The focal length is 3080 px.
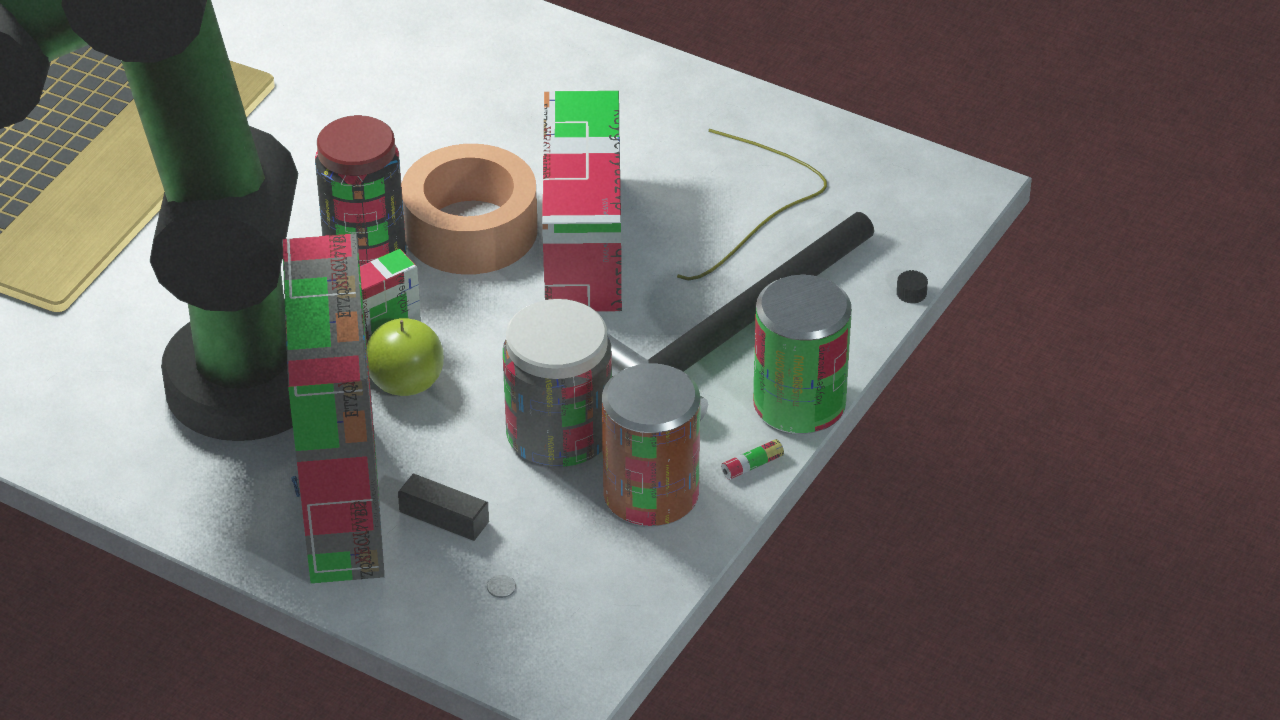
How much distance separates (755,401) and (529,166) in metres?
0.312

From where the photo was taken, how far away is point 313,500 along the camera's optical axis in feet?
7.401

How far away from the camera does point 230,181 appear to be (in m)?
2.283

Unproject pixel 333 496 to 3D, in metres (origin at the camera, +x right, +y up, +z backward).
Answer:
(-0.225, -0.100, -2.255)

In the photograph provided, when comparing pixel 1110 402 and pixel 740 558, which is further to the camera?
pixel 1110 402

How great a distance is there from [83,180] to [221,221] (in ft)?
1.316

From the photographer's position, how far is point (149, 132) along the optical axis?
226.0cm

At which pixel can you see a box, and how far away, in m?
(582, 198), 2.490 m

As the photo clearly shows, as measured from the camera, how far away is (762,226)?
2613 mm

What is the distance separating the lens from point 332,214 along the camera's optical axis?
2512 mm

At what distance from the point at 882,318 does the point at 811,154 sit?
216mm

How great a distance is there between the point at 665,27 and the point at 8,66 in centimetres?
208.0

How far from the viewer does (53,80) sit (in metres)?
2.738

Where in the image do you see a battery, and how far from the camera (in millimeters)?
(752, 459), 2394 millimeters

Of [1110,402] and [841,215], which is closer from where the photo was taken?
[841,215]

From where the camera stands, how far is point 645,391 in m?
2.309

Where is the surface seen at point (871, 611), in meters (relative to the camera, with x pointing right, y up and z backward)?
(0.257, -0.280, -3.423)

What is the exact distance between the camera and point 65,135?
268.3cm
